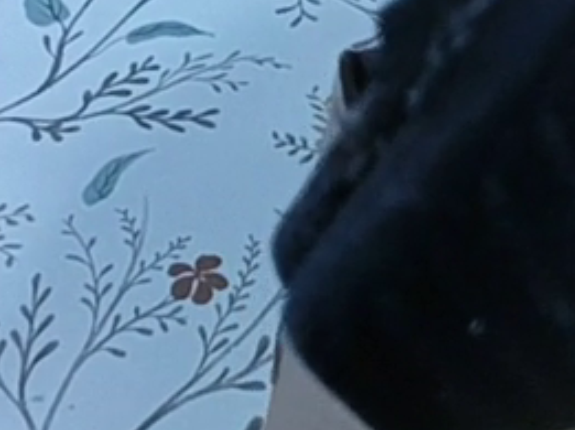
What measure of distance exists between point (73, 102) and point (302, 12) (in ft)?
0.286

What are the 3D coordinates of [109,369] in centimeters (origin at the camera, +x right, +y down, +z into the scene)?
(-3.8, 3.3, 15.6)

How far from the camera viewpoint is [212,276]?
0.575 feet

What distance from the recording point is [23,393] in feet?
0.490

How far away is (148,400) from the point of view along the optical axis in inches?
6.01

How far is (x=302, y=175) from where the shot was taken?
200 mm

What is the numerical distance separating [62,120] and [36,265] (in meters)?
0.050

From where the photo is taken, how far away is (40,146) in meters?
0.195

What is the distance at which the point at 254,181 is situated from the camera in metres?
0.197

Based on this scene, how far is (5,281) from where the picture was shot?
16.7 centimetres

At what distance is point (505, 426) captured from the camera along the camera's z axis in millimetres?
42

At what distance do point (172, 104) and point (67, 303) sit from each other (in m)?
0.072

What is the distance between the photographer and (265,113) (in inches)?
8.42

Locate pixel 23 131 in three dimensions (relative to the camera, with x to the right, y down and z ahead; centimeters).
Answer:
(-7.3, -2.2, 19.8)

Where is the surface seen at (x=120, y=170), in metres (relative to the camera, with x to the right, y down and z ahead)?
(-0.044, -0.011, 0.194)

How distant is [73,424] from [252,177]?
0.266ft

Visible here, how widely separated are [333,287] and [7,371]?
134 mm
